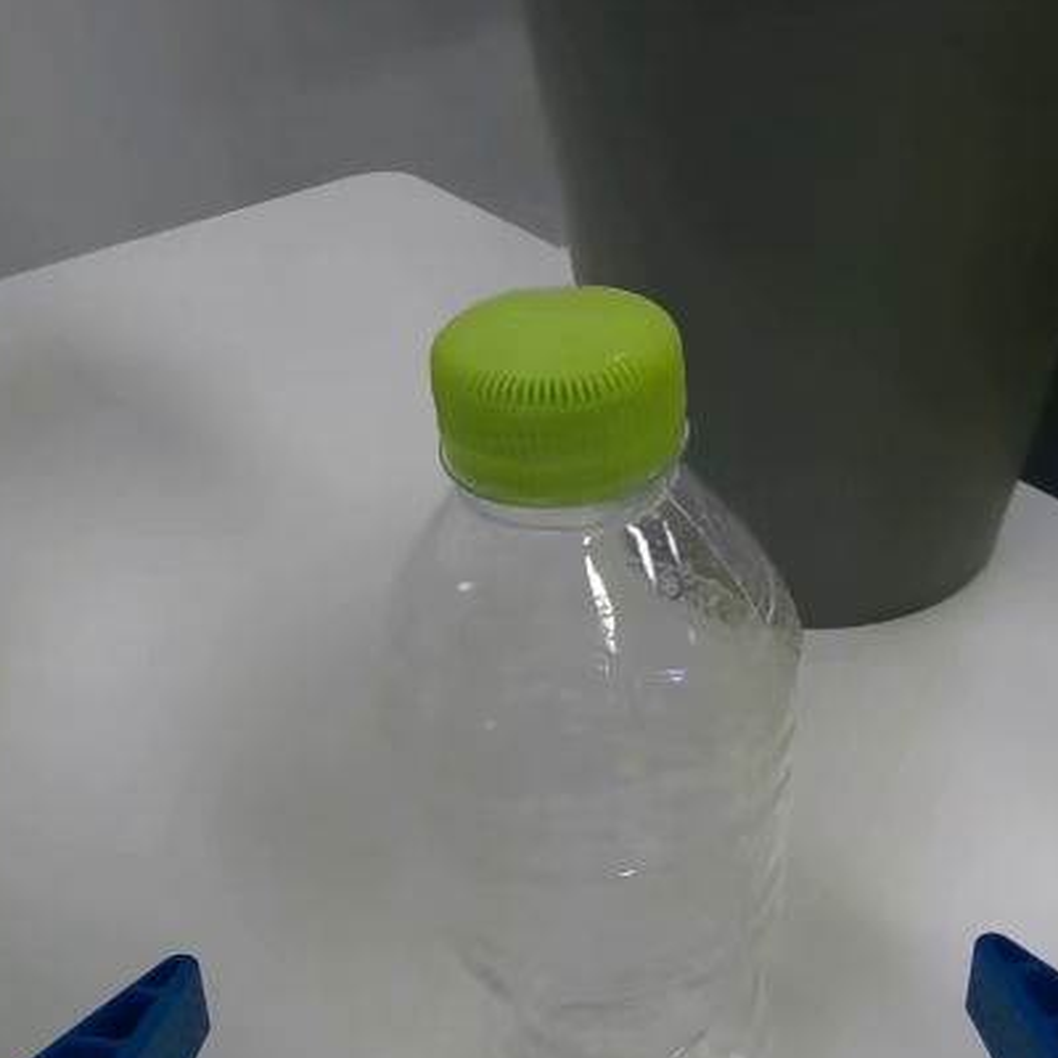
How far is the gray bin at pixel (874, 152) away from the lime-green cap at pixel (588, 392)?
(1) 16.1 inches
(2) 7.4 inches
2
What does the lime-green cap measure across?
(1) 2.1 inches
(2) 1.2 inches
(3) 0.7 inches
2
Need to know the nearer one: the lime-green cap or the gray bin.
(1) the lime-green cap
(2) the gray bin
1
